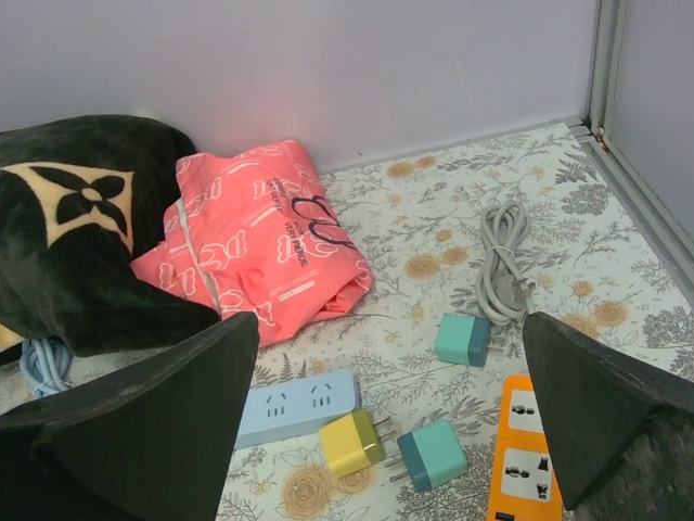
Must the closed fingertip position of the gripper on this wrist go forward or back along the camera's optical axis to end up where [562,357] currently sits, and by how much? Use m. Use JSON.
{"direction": "back", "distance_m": 0.037}

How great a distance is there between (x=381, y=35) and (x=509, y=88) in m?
0.202

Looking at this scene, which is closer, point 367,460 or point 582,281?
point 367,460

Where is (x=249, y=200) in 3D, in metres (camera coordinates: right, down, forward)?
(-0.113, -0.071, 0.570)

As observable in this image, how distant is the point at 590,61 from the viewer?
0.633 m

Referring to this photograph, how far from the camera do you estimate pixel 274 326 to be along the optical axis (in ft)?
1.624

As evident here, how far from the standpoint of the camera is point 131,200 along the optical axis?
574mm

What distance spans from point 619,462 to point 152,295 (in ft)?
1.531

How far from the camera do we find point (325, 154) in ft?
2.412

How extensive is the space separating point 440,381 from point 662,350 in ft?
0.653

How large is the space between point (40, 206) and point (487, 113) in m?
0.570

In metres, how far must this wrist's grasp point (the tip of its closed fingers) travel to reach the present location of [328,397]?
0.289

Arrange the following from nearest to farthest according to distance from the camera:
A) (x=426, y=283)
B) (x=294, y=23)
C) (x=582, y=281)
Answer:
(x=582, y=281), (x=426, y=283), (x=294, y=23)

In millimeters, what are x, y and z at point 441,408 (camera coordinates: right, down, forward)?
(85, 132, 409)

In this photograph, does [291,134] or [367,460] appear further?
[291,134]

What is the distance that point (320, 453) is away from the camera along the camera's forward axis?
0.412 m

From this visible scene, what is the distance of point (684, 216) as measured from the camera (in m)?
0.505

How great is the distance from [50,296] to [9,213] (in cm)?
8.5

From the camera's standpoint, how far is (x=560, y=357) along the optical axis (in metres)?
0.113

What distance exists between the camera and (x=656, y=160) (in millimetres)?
548

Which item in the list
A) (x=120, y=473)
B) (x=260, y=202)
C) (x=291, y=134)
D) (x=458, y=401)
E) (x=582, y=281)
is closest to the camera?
(x=120, y=473)

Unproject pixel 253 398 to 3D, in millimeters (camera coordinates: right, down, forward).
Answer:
(-85, 127, 438)

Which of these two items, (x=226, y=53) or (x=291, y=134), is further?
(x=291, y=134)

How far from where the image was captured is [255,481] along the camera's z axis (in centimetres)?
41.1

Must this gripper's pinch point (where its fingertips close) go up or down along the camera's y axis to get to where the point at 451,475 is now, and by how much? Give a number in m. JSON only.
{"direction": "down", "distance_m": 0.147}

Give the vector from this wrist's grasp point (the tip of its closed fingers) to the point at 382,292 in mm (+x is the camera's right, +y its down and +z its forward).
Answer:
(27, 16, 377)

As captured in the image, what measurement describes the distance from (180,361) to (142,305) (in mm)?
409
